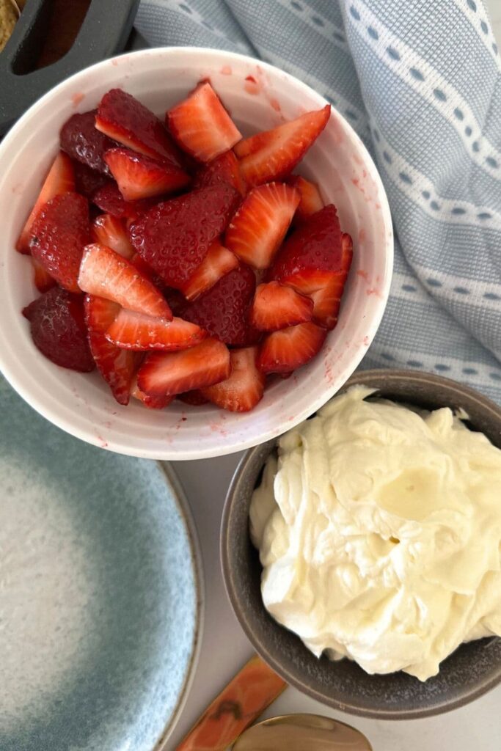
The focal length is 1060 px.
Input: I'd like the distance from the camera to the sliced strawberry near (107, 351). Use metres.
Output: 0.334 m.
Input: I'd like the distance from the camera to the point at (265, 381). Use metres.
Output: 0.351 m.
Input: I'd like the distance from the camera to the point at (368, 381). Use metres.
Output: 0.368 m.
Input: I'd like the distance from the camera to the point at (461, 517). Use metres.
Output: 0.350 m.
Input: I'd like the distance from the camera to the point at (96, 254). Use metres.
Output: 0.320 m.
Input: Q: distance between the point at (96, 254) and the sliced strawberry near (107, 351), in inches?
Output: 1.3 in.
